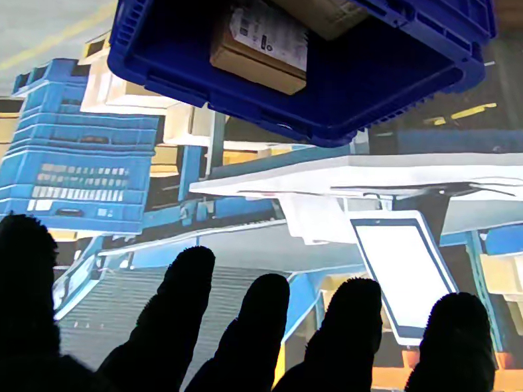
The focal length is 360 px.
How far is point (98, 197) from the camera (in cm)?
40.2
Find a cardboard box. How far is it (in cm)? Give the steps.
Location: (258, 48)
Edges: (217, 25), (306, 60)
Span in the image = sqrt((306 - 217)**2 + (60 - 25)**2) = 96 px
Physical span ~ 10.0 cm
Distance = focal length * physical span / span in the image = 360 * 10.0 / 96 = 37.5 cm
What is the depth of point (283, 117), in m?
0.40
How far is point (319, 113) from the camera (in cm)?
40.9
